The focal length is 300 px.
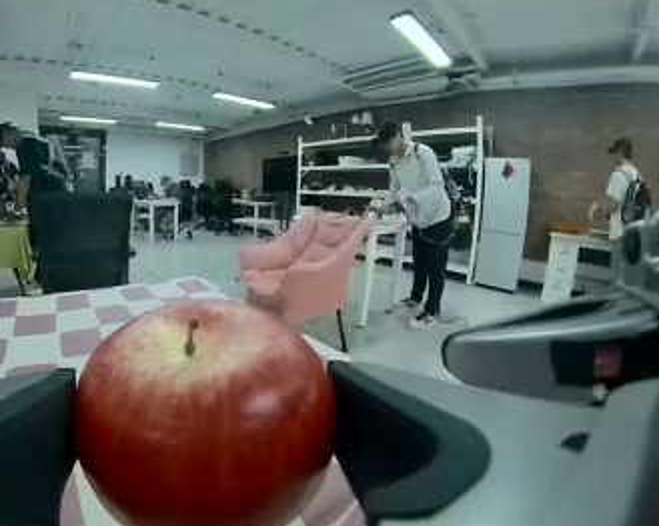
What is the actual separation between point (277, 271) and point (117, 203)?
1156 mm

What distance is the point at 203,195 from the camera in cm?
547.7

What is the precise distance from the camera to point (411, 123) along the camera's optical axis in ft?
15.714

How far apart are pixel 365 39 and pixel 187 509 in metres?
4.339

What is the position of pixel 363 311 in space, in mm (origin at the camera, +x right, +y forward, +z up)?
(265, 2439, -366)

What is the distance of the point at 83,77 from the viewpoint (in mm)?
2389

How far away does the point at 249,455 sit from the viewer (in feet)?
0.196

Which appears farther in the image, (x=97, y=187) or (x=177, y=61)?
(x=97, y=187)

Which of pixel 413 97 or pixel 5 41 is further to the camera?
pixel 413 97

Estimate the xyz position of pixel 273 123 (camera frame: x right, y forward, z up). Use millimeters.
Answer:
(-985, 5642, 2806)

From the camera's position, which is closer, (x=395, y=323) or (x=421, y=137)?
(x=395, y=323)

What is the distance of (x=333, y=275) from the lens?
1.848 m

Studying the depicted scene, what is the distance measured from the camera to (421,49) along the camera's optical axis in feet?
9.519

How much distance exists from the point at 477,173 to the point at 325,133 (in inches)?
107.21

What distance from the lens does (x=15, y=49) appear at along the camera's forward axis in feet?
5.666

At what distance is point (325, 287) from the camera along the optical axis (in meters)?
1.835

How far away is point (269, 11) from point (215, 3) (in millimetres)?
583

